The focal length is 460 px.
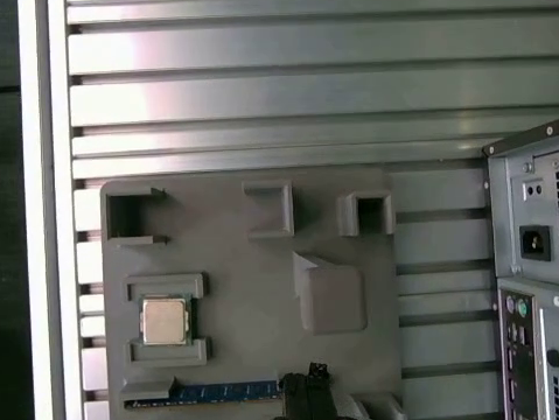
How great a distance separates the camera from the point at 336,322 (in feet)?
0.68

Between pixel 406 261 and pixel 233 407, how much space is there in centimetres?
17.1

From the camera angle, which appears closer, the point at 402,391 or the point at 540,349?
the point at 540,349

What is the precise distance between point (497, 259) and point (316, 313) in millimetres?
207

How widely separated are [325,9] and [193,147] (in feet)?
0.49

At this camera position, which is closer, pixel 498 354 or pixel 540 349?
pixel 540 349

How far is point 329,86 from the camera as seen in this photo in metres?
0.36

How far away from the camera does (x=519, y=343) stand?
32.3 cm

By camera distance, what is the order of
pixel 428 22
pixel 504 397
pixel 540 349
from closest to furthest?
pixel 540 349, pixel 504 397, pixel 428 22

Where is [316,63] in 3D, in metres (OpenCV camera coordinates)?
(0.029, -0.114, 0.361)

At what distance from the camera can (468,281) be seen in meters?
0.36

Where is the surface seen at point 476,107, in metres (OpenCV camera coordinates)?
(0.156, -0.081, 0.366)

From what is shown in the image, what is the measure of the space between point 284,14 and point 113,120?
0.16m

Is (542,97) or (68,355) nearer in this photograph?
(68,355)

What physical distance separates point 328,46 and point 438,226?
6.51 inches

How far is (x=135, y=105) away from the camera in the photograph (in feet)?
1.16

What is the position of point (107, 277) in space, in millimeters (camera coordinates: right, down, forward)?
(-128, 50, 342)

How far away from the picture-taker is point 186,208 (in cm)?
34.7

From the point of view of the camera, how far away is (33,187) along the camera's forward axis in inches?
13.73

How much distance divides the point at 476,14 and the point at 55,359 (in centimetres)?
42.5

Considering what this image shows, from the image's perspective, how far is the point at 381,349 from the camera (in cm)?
34.9

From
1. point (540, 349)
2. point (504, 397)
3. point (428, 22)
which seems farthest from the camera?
point (428, 22)

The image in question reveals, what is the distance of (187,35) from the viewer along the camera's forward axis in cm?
35.8
